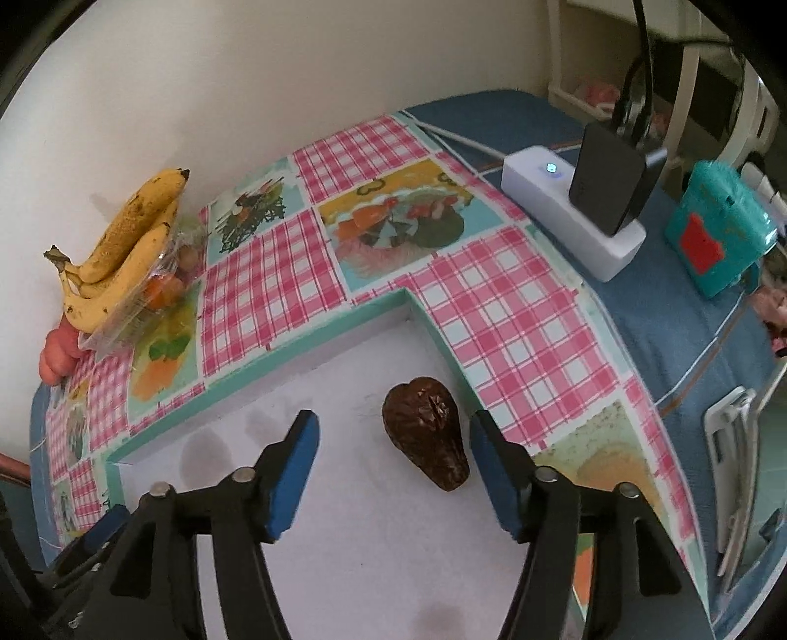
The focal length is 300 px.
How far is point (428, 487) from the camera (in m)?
0.139
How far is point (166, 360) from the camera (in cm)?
21.4
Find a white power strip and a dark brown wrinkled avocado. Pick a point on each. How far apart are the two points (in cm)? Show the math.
White power strip: pixel (536, 178), depth: about 17.6 cm
Dark brown wrinkled avocado: pixel (419, 409), depth: about 12.7 cm
Difference in the image plane: about 17.1 cm
Depth difference = 17.6 - 12.7 = 4.9 cm
Straight-line distance = sqrt(difference in the image plane^2 + depth difference^2) = sqrt(17.1^2 + 4.9^2) = 17.8 cm
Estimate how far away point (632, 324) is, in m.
0.147
